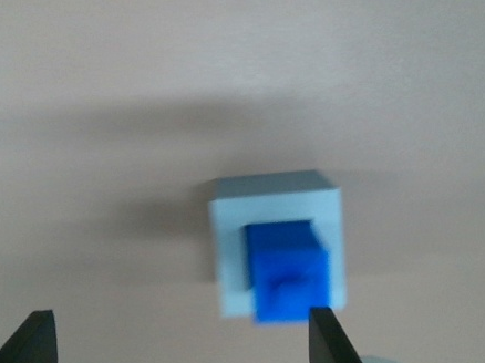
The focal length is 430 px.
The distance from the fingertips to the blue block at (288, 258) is 12.0 cm.
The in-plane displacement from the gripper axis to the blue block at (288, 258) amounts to 5.5 cm right and 2.1 cm down.
